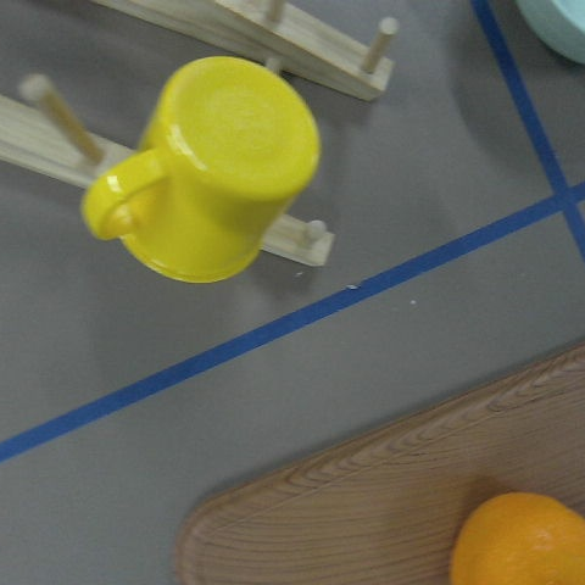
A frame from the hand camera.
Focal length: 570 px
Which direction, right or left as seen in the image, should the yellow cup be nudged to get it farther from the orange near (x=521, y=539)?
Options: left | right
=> left
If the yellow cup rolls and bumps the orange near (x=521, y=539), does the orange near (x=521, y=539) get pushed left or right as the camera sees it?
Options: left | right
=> right
